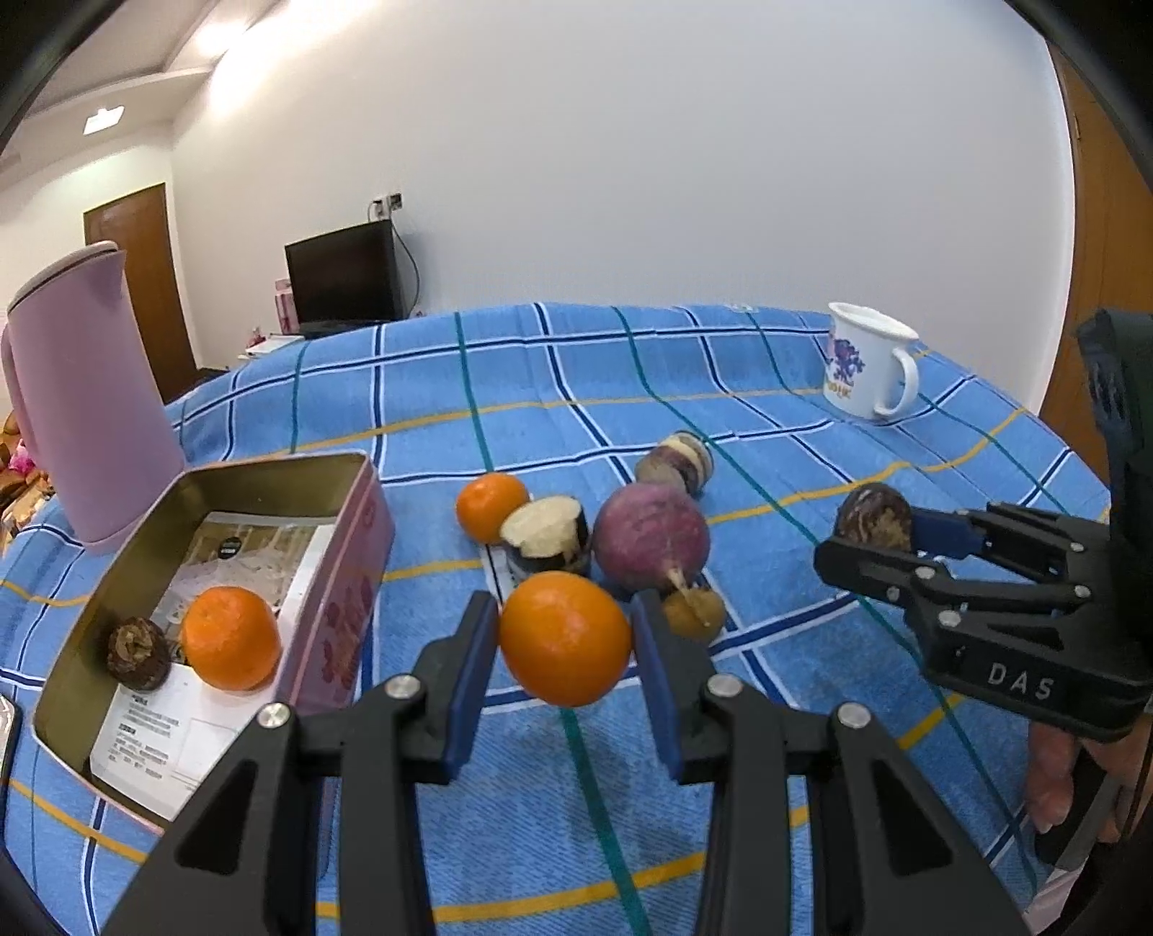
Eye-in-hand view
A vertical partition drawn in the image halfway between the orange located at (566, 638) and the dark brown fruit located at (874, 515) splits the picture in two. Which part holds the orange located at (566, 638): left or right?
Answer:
left
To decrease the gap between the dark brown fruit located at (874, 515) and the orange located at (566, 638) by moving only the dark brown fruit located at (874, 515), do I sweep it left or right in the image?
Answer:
left
